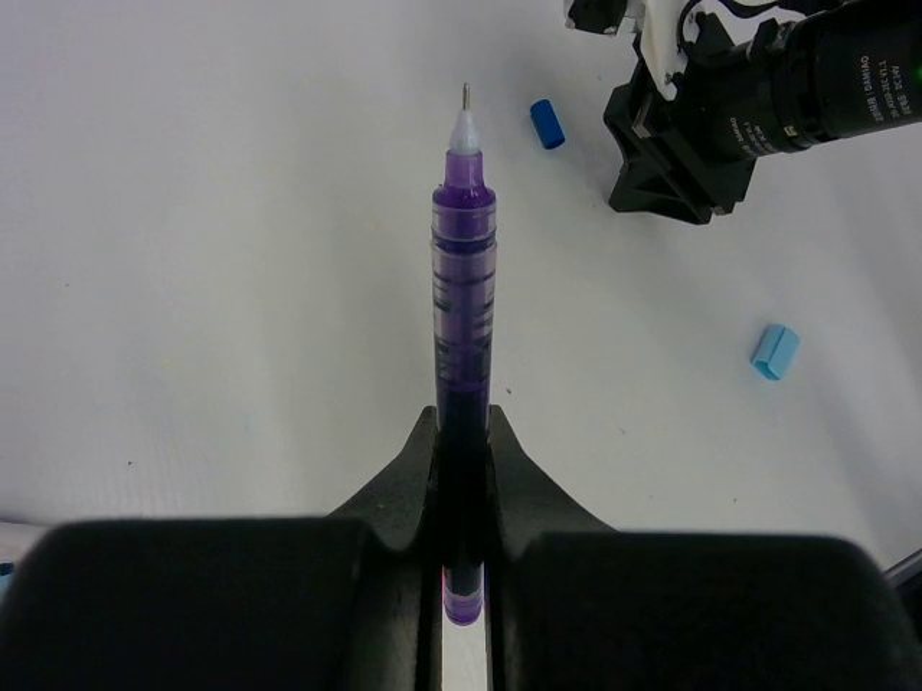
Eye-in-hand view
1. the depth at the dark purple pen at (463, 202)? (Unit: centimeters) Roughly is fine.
8 cm
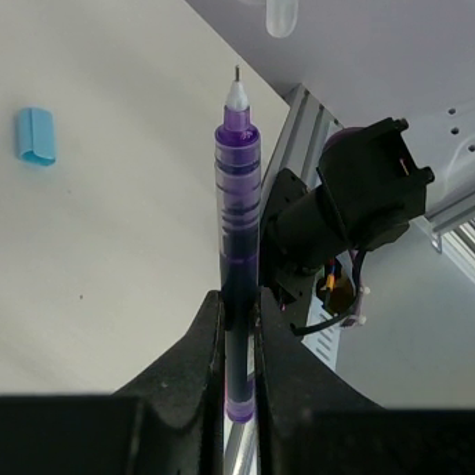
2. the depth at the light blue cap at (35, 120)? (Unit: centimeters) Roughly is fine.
36 cm
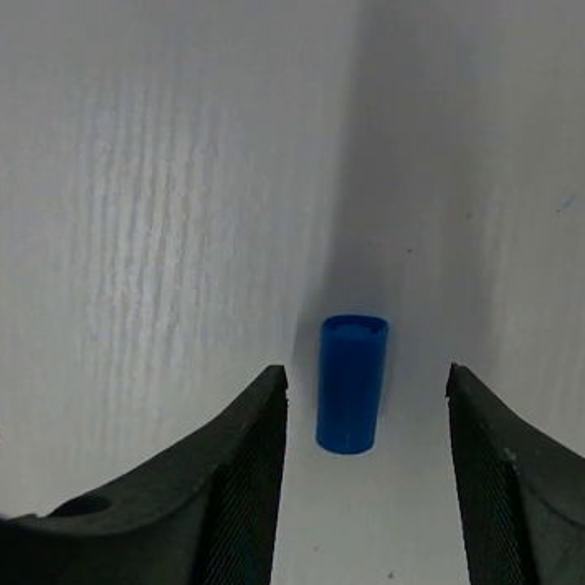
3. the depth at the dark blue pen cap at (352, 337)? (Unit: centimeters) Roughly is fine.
15 cm
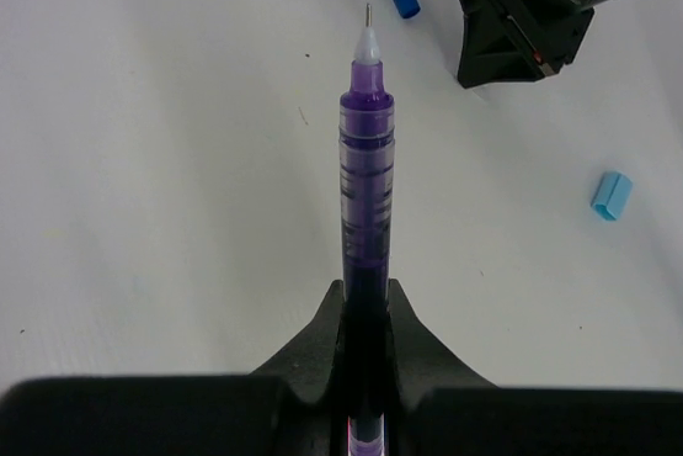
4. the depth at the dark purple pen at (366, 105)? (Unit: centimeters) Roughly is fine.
8 cm
